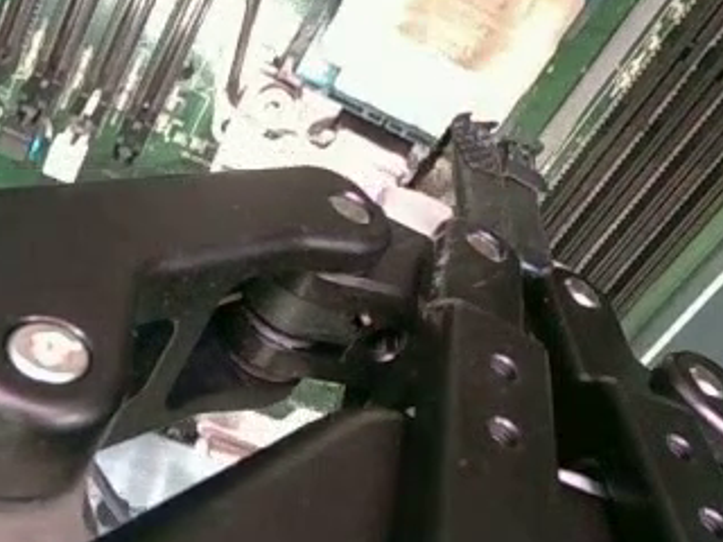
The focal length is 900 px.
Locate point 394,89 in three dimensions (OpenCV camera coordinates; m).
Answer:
(0.007, -0.038, 0.187)

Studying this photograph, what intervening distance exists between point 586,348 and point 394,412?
0.037 meters

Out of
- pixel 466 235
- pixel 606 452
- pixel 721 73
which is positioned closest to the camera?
pixel 606 452

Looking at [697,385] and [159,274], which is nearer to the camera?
[159,274]

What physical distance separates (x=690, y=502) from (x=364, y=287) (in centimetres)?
4.5

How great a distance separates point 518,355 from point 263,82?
4.35 inches

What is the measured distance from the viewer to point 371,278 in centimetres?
11.4

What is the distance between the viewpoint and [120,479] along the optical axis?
0.290 m

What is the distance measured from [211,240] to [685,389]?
63 mm

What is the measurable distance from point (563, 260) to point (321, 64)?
0.257ft

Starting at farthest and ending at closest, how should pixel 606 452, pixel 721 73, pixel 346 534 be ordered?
1. pixel 721 73
2. pixel 606 452
3. pixel 346 534

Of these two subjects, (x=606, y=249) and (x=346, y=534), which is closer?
(x=346, y=534)

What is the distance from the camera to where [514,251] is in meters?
0.130

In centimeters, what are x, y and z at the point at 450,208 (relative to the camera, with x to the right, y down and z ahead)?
(1.5, -1.0, 15.0)

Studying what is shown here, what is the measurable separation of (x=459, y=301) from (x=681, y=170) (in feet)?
0.400

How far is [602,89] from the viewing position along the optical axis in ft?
0.635

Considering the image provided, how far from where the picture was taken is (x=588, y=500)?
0.090 metres

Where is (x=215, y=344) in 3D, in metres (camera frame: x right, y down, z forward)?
(-0.017, 0.009, 0.110)

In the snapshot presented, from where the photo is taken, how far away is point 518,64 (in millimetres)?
183

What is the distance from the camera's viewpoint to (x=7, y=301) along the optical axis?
73 millimetres

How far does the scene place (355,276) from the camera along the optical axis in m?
0.114

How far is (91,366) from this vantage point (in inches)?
2.84

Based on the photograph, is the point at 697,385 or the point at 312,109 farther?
the point at 312,109
